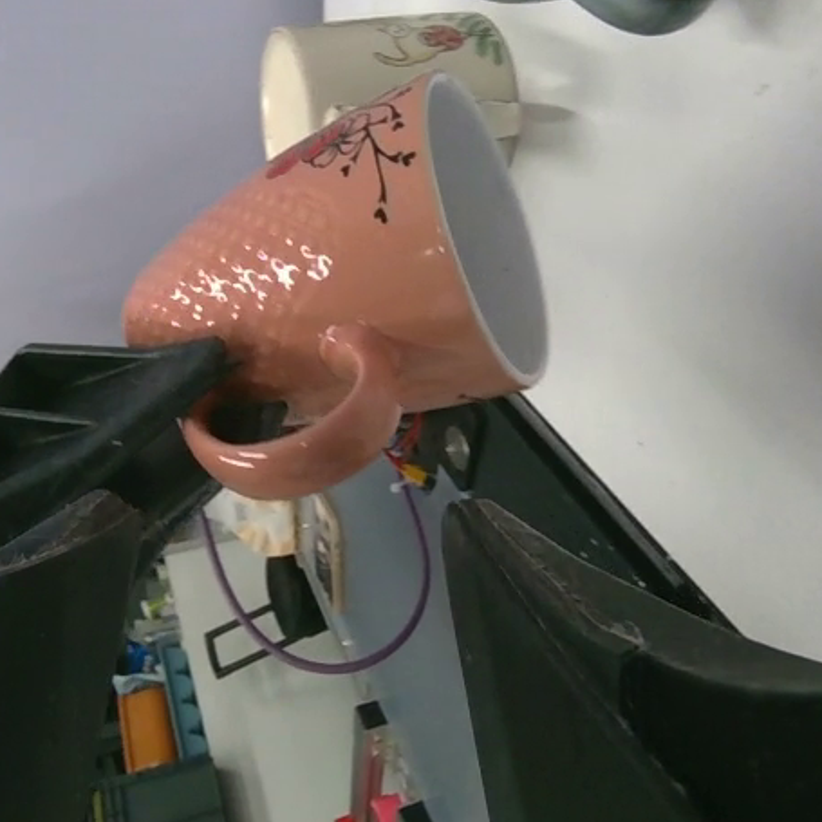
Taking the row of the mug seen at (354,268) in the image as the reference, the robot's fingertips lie below it.
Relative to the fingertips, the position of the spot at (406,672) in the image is lower.
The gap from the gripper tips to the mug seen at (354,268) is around 56 millimeters.
